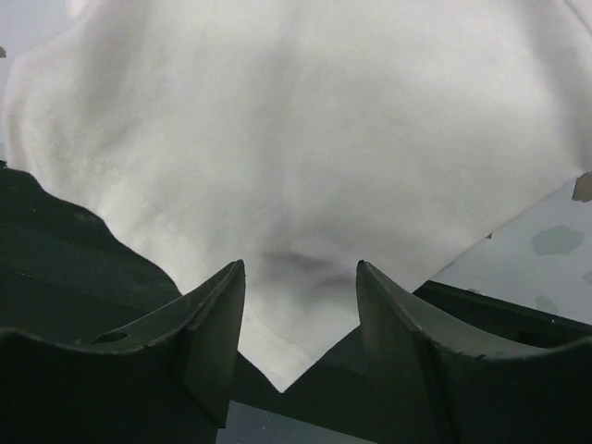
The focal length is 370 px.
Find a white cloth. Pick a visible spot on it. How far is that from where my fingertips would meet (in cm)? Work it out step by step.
Where the fingertips would meet: at (300, 271), depth ≈ 14.9 cm
White cloth: at (301, 139), depth ≈ 14.9 cm
Forward = object depth − fingertip depth = 14.9 − 14.9 = 0.0 cm
Right of the fingertips ≈ 0.0 cm
Down from the fingertips ≈ -5.4 cm
Straight-line distance = √(forward² + right² + down²) = √(0.0² + 0.0² + (-5.4)²) = 5.4 cm
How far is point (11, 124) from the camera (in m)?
0.166
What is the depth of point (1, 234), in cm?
19.1
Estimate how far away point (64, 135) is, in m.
0.164
